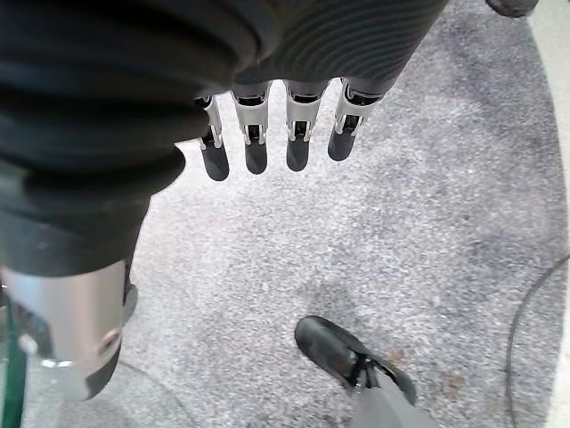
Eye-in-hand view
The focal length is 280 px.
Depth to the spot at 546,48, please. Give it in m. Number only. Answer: 0.602
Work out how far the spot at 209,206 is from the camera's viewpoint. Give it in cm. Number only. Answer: 60.5
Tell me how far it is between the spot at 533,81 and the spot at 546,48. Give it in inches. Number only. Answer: 4.5
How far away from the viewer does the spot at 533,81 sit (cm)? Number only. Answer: 57.5
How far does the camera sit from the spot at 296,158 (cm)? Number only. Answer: 19.1
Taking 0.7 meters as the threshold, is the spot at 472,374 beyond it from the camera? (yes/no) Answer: No
